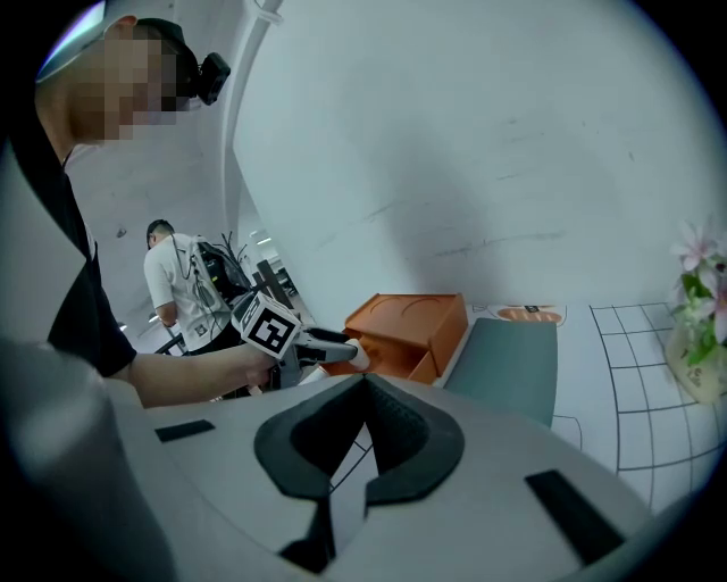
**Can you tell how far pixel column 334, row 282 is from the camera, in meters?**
0.821 m.

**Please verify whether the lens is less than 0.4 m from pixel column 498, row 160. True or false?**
True.

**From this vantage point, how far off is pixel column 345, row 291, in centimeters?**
79.1 cm.

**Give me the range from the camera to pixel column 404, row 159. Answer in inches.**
12.8 in.

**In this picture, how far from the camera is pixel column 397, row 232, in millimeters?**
446 mm.

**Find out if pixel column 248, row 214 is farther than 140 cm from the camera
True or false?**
True.

